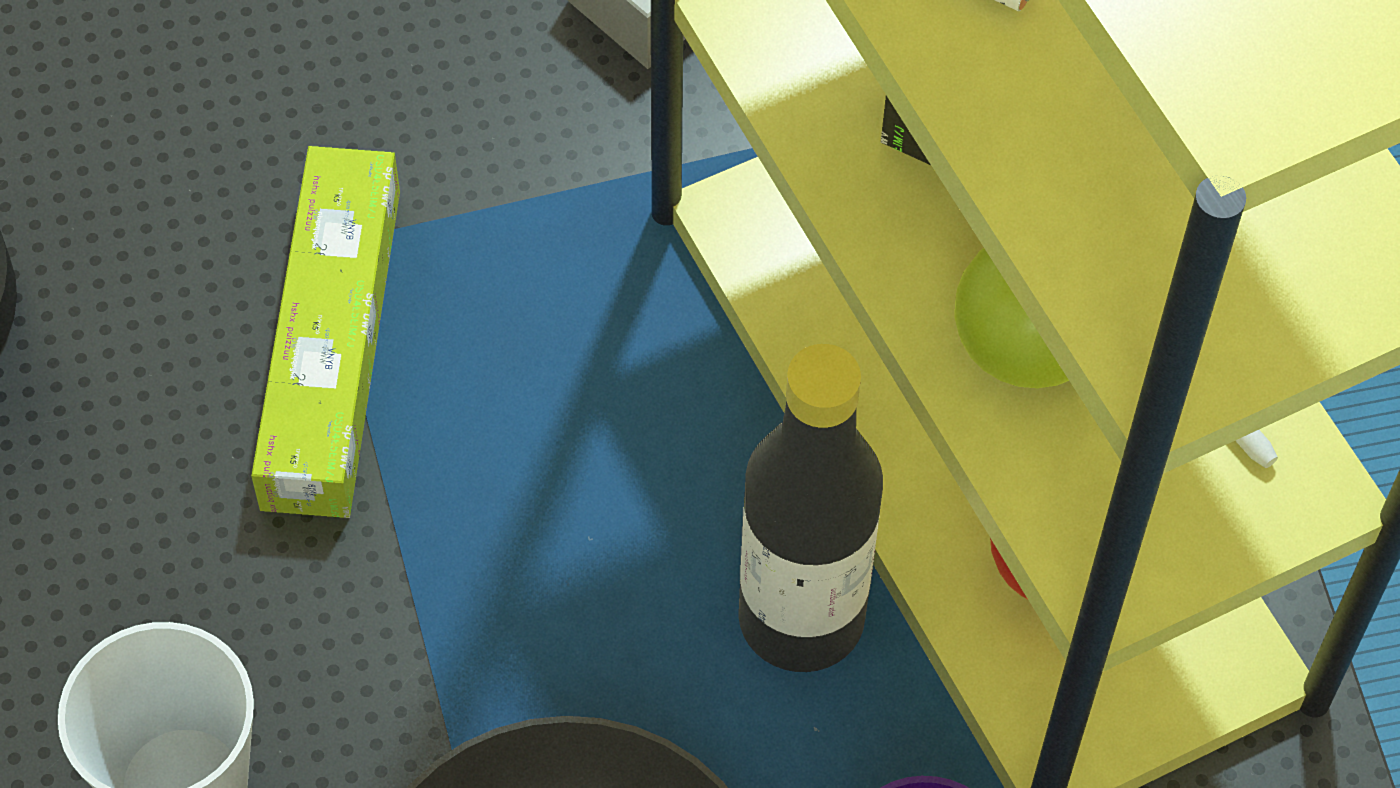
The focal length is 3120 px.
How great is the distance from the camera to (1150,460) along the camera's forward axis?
3.557 feet

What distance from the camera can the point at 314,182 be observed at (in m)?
1.55

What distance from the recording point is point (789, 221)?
1564mm

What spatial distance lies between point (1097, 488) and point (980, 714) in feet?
0.59

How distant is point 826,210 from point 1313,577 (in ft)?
1.05

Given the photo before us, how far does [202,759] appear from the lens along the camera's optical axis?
1.44 meters

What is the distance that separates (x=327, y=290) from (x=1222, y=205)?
2.178 feet

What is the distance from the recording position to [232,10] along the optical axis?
1645mm

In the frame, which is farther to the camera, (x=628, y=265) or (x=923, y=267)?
(x=628, y=265)

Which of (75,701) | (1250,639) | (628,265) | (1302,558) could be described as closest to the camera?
(1302,558)

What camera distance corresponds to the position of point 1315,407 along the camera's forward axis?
131.6cm

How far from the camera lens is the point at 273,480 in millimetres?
1472

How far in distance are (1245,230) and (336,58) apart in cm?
62.9

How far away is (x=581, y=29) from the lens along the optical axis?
164.1 cm

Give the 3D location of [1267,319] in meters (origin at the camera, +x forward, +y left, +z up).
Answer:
(1.133, -0.206, 0.027)

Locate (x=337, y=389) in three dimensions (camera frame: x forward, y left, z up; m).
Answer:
(1.492, 0.173, 0.002)

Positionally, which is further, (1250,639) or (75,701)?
(1250,639)
